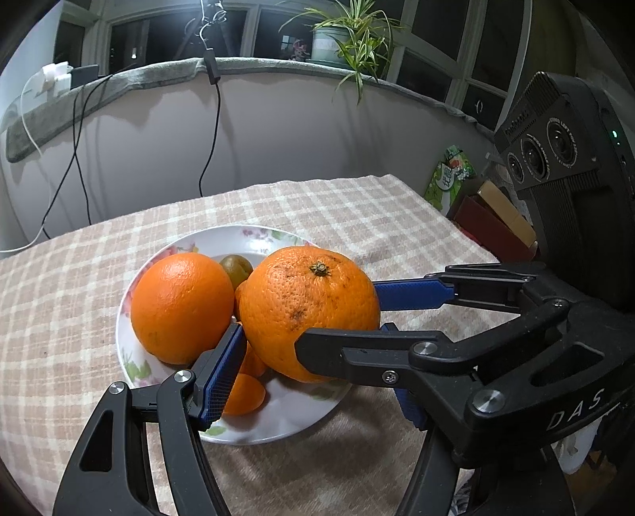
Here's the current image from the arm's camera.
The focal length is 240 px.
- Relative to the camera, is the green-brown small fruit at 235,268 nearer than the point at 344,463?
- No
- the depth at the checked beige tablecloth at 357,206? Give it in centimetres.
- Approx. 34.1 centimetres
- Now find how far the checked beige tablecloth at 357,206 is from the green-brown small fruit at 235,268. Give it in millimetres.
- Approx. 220 millimetres
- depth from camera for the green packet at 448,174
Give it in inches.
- Approx. 26.4 inches
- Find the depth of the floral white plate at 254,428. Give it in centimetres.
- Approx. 10.5 centimetres
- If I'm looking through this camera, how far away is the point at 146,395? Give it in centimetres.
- Approx. 6.1 centimetres
